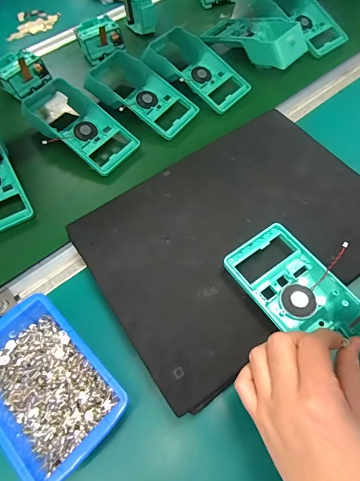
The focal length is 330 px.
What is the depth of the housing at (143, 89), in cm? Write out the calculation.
Opposite edges: (98, 64), (181, 130)
Actual size ≈ 17.0 cm
Size in the image = √((181 - 98)² + (130 - 64)²) = 106 px
Distance from the camera = focal length × actual size / size in the image = 330 × 17.0 / 106 = 52.9 cm
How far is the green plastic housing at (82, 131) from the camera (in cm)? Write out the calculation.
Opposite edges: (35, 92), (122, 162)
Actual size ≈ 17.1 cm
Size in the image = √((122 - 35)² + (162 - 92)²) = 112 px
Distance from the camera = focal length × actual size / size in the image = 330 × 17.1 / 112 = 50.4 cm
